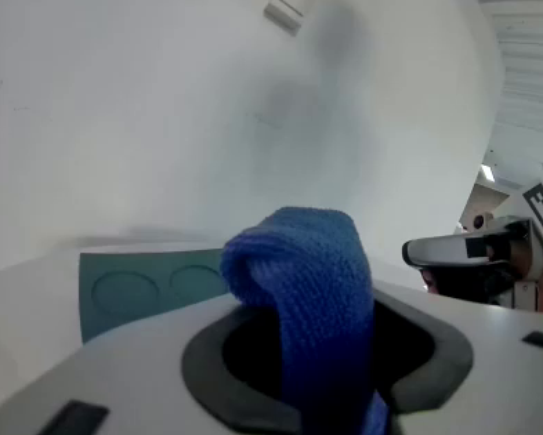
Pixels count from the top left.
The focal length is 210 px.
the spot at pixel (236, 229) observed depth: 54.9 centimetres
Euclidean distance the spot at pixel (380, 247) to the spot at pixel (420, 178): 39.1 centimetres
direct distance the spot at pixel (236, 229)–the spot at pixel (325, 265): 49.0 centimetres
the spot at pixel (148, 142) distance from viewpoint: 38.6 centimetres
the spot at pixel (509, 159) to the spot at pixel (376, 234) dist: 448.6 centimetres
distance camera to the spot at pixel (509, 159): 231.8 centimetres
